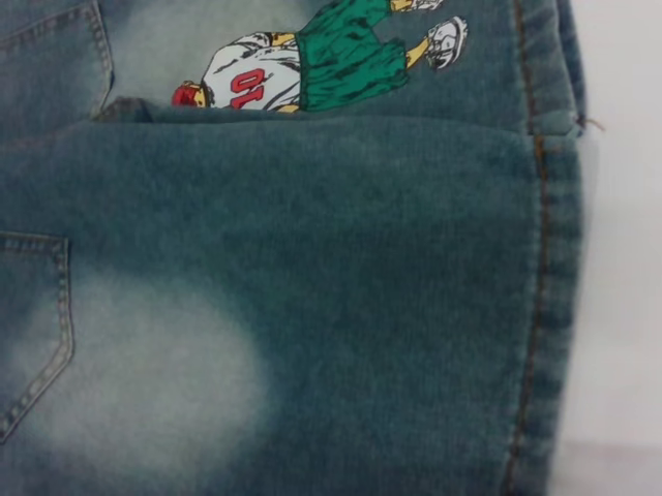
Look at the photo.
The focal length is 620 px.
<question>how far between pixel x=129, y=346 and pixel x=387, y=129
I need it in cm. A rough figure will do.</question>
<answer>14 cm</answer>
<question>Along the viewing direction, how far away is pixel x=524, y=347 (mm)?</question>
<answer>190 mm</answer>
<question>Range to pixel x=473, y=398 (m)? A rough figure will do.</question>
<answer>0.19 m</answer>
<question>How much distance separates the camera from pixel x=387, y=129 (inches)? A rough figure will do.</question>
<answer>8 in</answer>
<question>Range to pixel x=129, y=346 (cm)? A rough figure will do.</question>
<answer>26 cm</answer>
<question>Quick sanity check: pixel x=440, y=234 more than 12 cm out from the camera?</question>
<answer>yes</answer>
